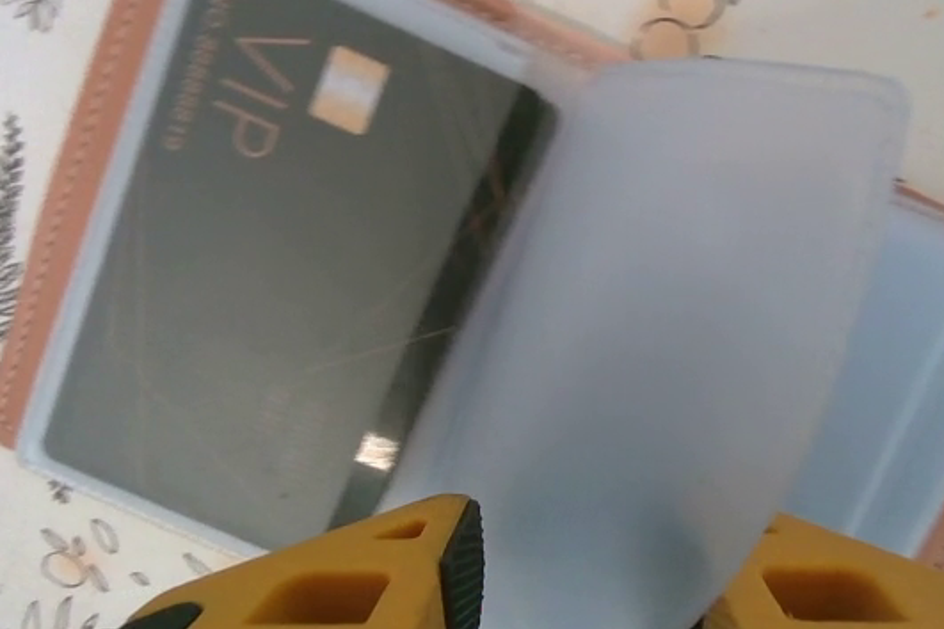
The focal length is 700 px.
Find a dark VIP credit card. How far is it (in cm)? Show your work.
Pixel: (326, 180)
Opposite edges: (126, 198), (448, 339)
Size in the image = √((448 - 126)² + (339 - 198)²) = 352 px
True size ≈ 5.7 cm
Depth = focal length × true size / size in the image = 700 × 5.7 / 352 = 11.3 cm
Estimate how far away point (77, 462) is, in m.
0.12
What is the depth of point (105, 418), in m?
0.12
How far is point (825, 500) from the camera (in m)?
0.11
